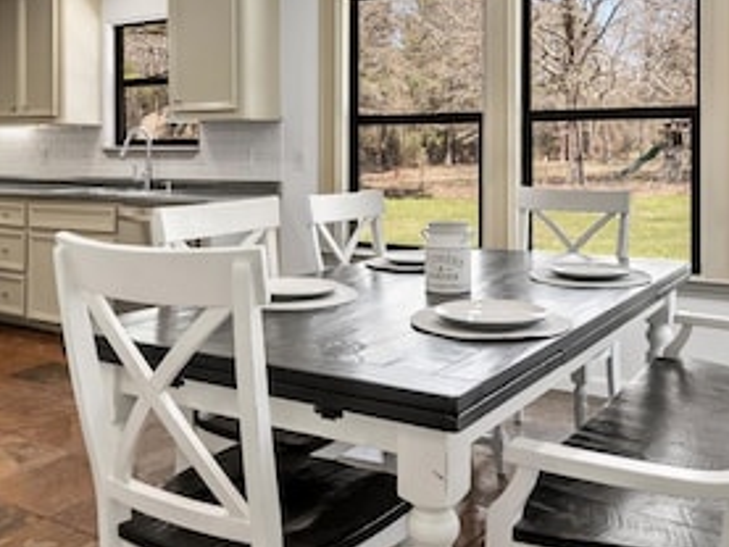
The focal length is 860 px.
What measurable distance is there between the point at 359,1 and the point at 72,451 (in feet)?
9.08

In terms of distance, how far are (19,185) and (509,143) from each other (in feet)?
12.8

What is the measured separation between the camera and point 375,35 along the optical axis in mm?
4697

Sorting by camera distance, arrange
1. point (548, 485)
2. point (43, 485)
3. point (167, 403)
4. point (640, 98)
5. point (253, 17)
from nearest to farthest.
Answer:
point (167, 403)
point (548, 485)
point (43, 485)
point (640, 98)
point (253, 17)

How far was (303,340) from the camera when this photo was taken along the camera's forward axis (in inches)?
70.9

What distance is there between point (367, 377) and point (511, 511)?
0.39 metres

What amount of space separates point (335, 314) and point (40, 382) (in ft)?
9.29

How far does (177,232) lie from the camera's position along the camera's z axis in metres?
2.35

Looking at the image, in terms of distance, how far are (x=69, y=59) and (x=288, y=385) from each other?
4.71 meters

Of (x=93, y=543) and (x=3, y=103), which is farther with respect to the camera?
(x=3, y=103)

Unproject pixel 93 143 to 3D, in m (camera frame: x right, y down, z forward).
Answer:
(-1.93, -0.95, 6.05)

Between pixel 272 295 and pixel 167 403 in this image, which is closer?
pixel 167 403

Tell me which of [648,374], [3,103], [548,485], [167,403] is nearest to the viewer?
[167,403]

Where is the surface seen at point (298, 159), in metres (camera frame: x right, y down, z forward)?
(-0.38, -0.68, 4.95)

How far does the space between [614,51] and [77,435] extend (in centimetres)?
292

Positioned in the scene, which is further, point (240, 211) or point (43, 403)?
point (43, 403)

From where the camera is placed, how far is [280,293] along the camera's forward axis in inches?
85.6

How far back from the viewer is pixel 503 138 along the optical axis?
4.19 m

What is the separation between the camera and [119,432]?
1.77m

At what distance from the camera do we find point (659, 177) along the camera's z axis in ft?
12.9

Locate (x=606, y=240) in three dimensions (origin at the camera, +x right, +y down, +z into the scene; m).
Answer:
(1.20, -0.18, 4.24)

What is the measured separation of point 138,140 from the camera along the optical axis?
19.1 feet

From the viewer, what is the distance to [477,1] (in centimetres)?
431
